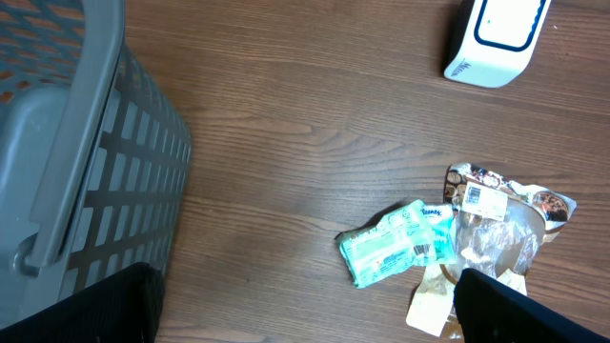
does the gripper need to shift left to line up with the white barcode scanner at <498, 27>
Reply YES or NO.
NO
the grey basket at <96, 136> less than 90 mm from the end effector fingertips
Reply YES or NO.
NO
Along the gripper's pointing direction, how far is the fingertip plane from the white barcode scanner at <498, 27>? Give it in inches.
14 in
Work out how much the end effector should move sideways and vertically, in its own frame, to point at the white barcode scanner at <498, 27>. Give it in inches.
right by 9 in, up by 3 in
